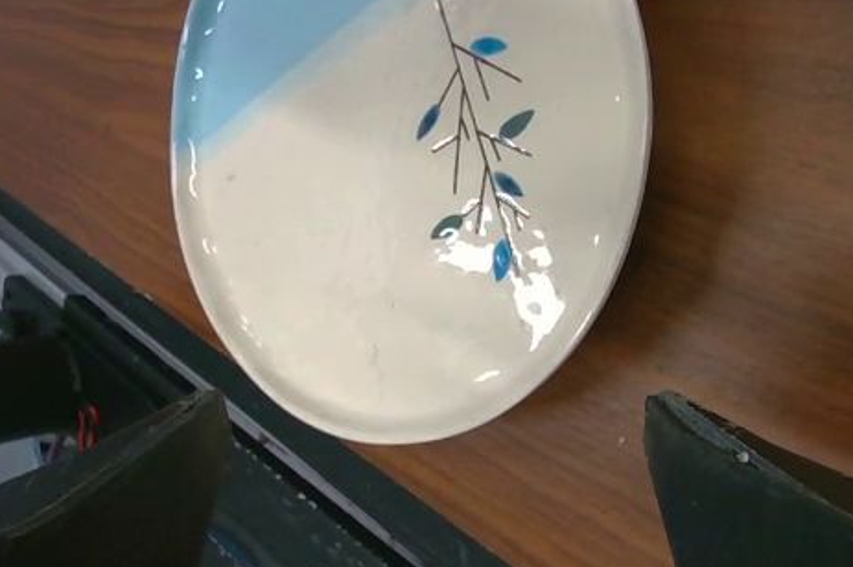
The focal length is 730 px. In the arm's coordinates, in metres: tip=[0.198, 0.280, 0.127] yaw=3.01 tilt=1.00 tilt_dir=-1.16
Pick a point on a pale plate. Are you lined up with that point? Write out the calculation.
Pale plate: at (393, 315)
Where the gripper would land if lowered straight down: (649, 354)
Gap right in the picture ≈ -0.077 m
Gap up in the picture ≈ 0.011 m
Picture right, in the arm's axes = (cos(yaw), sin(yaw)) = (cos(3.01), sin(3.01)) = (-0.991, 0.131)
Picture up, in the arm's axes = (-sin(yaw), cos(yaw)) = (-0.131, -0.991)
Move = gap right * picture right + gap up * picture up = -0.077 * (-0.991, 0.131) + 0.011 * (-0.131, -0.991) = (0.075, -0.021) m
New position = tip + move = (0.198, 0.280) + (0.075, -0.021) = (0.273, 0.259) m
Length of the move = sqrt(0.075^2 + (-0.021)^2) = 0.078 m
Lined up (within 0.02 m)? 0.078 >= 0.02, so no
